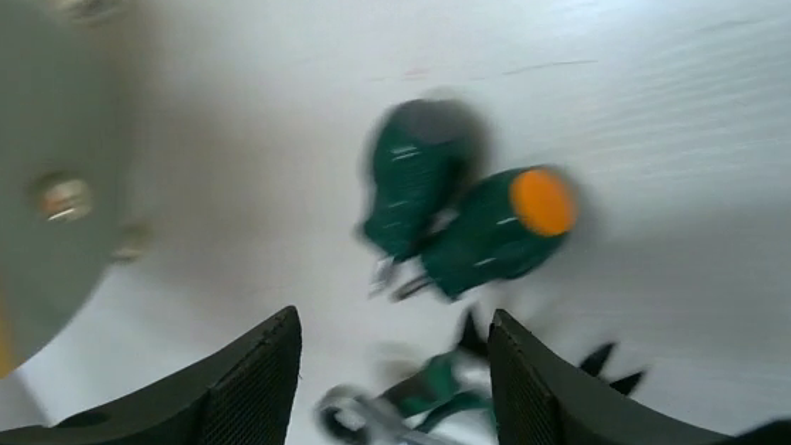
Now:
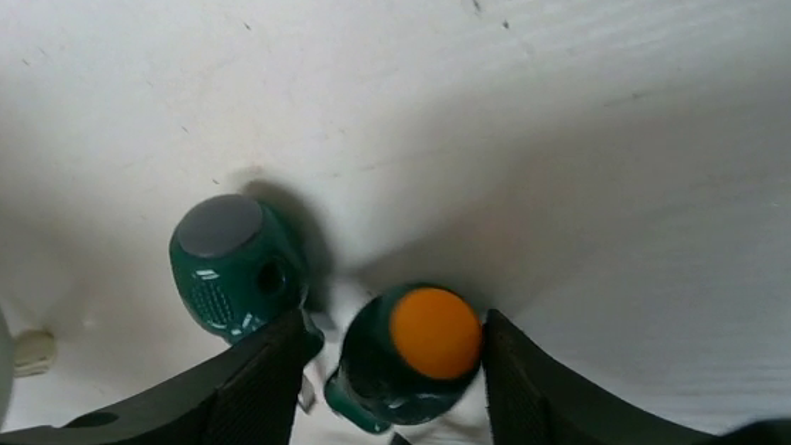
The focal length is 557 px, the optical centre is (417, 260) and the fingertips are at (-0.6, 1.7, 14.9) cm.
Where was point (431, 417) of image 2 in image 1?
[526, 269]
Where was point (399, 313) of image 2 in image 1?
[516, 184]
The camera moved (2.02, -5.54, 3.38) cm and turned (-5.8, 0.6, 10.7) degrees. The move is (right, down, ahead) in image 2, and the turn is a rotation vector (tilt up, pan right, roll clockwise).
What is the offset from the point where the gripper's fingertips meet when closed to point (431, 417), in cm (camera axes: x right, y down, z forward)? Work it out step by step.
Match in image 1: (526, 269)
Lens distortion: small
Corrected for the turn = (526, 269) rotated by (5.8, -0.6, -10.7) degrees = (515, 193)
Disparity in y = 193 - 417 = -224 px
Pixels from centre = 193 - 260 = -67 px
Depth = (focal length × move down - pixels from centre × move ahead) / disparity = (557 × (-5.54) - (-67) × 3.38) / (-224) = (-3085.78 - (-226.46)) / (-224) = -2859.32 / (-224) = 12.8 cm
Right of the camera = (x - centre x) × depth / focal length = (431 - 417) × 12.8 / 557 = 0.3 cm
Down from the camera = (y - centre y) × depth / focal length = (417 - 260) × 12.8 / 557 = 3.6 cm
From the fingertips = (right, down, depth) - fingertips = (0.3, 3.6, 12.8) - (-0.6, 1.7, 14.9) = (0.9, 1.9, -2.1) cm
Between the fingers? maybe
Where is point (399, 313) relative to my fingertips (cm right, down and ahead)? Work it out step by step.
Match in image 1: (516, 184)
Lens distortion: small
Corrected for the turn = (516, 184) rotated by (5.8, -0.6, -10.7) degrees = (491, 109)
Disparity in y = 109 - 313 = -204 px
Pixels from centre = 109 - 260 = -151 px
Depth = (focal length × move down - pixels from centre × move ahead) / disparity = (557 × (-5.54) - (-151) × 3.38) / (-204) = (-3085.78 - (-510.38)) / (-204) = -2575.4 / (-204) = 12.6 cm
Right of the camera = (x - centre x) × depth / focal length = (399 - 417) × 12.6 / 557 = -0.4 cm
Down from the camera = (y - centre y) × depth / focal length = (313 - 260) × 12.6 / 557 = 1.2 cm
From the fingertips = (right, down, depth) - fingertips = (-0.4, 1.2, 12.6) - (-0.6, 1.7, 14.9) = (0.2, -0.5, -2.3) cm
Between the fingers? no
